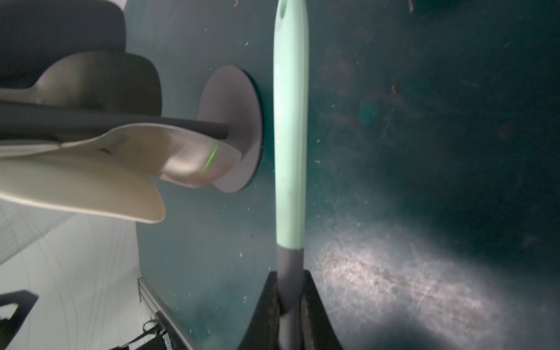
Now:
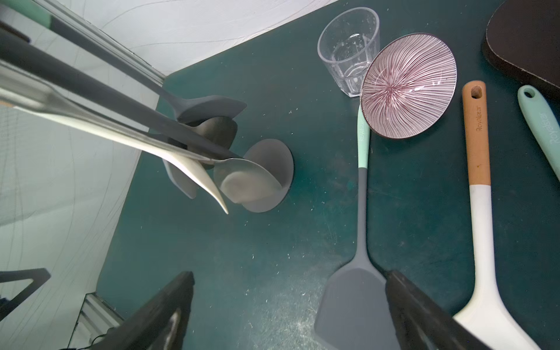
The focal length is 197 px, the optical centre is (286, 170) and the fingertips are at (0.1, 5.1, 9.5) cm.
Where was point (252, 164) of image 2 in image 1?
[162, 129]
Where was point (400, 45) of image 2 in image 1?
out of view
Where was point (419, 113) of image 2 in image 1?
out of view
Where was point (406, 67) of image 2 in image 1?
out of view
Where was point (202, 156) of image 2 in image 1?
[30, 146]
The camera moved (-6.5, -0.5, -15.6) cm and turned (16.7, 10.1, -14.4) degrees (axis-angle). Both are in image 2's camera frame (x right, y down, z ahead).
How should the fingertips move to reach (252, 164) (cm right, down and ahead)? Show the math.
Same point in image 1: (162, 129)
Lens distortion: small
Without the rotation = (162, 129) rotated by (-16.7, -10.1, 14.4) degrees = (123, 148)
Parallax in x = 123 - 252 = -129 px
Pixels from centre = 123 - 286 = -163 px
Depth = (focal length · move right - pixels from centre · move ahead) / parallax = (197 · (-6.5) - (-163) · (-15.6)) / (-129) = (-1280.5 - 2542.8) / (-129) = -3823.3 / (-129) = 29.6 cm
Right of the camera = (x - centre x) · depth / focal length = (252 - 286) · 29.6 / 197 = -5.1 cm
Down from the camera = (y - centre y) · depth / focal length = (164 - 170) · 29.6 / 197 = -0.9 cm
Offset = (right, down, depth) - fingertips = (-5.1, -0.9, 29.6) - (0.1, 5.1, 9.5) = (-5.2, -6.0, 20.1) cm
Between the fingers? no
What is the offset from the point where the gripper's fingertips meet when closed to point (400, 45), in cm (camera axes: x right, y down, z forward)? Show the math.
Same point in image 1: out of view, so can't triangulate
Depth ≈ 23.0 cm
Right of the camera ≈ 13.3 cm
Down from the camera ≈ -13.7 cm
Offset = (right, down, depth) - fingertips = (13.3, -13.7, 23.0) - (0.1, 5.1, 9.5) = (13.2, -18.8, 13.5) cm
Between the fingers? no
